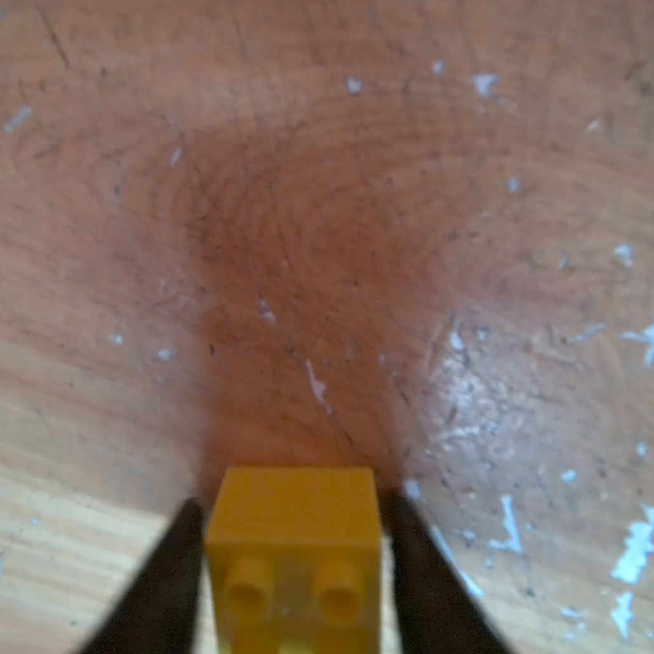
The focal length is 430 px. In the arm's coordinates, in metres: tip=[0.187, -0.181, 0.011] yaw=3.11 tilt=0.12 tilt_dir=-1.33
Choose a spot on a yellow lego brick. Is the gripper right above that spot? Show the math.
Yellow lego brick: at (296, 521)
Spot straight below the gripper: (292, 519)
Offset right in the picture ≈ 0.002 m
Offset up in the picture ≈ 0.013 m
Picture right, in the arm's axes = (cos(yaw), sin(yaw)) = (cos(3.11), sin(3.11)) = (-1.000, 0.032)
Picture up, in the arm's axes = (-sin(yaw), cos(yaw)) = (-0.032, -1.000)
Move = offset right * picture right + offset up * picture up = 0.002 * (-1.000, 0.032) + 0.013 * (-0.032, -1.000) = (-0.002, -0.013) m
Target = tip + move = (0.187, -0.181) + (-0.002, -0.013) = (0.185, -0.194) m
Length of the move = sqrt((-0.002)^2 + (-0.013)^2) = 0.013 m
Lined up (within 0.02 m)? 0.013 < 0.02, so yes
